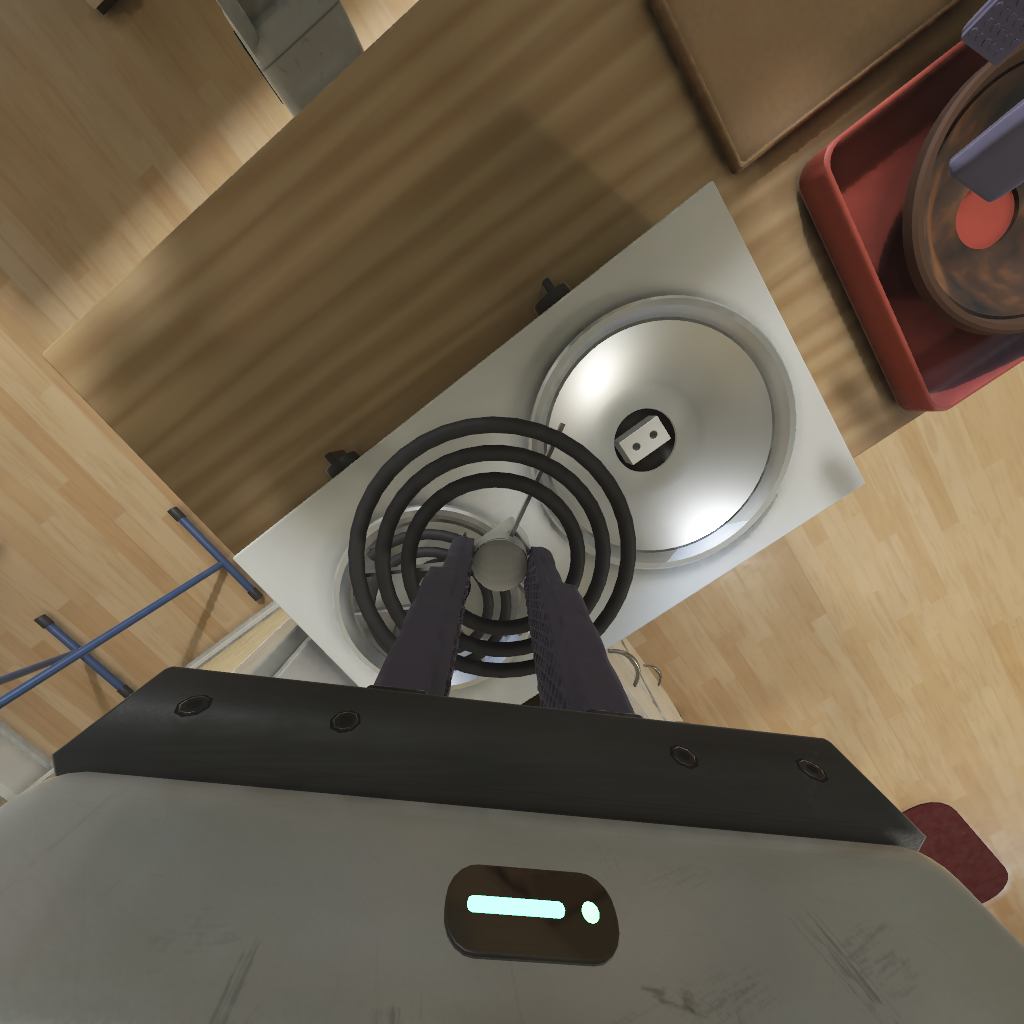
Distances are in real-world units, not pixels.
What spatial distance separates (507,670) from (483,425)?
13.5 cm

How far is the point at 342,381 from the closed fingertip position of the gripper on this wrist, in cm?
23.3

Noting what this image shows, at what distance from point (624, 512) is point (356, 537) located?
0.136 m

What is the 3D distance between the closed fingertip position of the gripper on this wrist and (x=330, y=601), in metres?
0.171

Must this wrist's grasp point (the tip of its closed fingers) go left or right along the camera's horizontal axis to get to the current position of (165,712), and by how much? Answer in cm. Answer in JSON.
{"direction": "left", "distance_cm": 4.8}

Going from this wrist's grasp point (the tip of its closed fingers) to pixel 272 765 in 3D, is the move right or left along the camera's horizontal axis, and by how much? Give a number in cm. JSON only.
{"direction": "left", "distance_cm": 2.7}

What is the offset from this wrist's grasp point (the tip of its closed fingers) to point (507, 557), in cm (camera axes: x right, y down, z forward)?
(0.4, -0.4, -0.7)

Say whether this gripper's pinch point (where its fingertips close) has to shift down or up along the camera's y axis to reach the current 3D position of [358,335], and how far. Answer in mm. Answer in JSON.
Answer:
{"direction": "up", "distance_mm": 175}

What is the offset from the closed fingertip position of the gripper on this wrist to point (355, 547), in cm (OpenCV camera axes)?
(-7.3, -0.9, -1.1)

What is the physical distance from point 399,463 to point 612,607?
0.439ft

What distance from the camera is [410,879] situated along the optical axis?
4.3cm

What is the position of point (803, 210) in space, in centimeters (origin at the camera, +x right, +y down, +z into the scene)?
(23.4, -24.2, 30.9)

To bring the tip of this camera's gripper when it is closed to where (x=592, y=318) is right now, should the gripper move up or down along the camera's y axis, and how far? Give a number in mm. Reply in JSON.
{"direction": "up", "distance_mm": 157}

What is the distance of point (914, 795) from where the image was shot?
158.2 centimetres

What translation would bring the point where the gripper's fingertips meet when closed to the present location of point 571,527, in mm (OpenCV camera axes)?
(37, -19, -10)

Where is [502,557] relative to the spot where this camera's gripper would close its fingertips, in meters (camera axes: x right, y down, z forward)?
(0.002, -0.004, -0.007)

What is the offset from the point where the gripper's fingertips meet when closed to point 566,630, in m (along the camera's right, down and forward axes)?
(0.024, 0.011, -0.083)

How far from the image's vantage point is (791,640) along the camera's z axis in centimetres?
139.1

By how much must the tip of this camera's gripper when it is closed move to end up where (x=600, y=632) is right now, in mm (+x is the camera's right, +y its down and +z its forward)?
(55, 39, 5)

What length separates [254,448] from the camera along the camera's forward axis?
1.122 feet
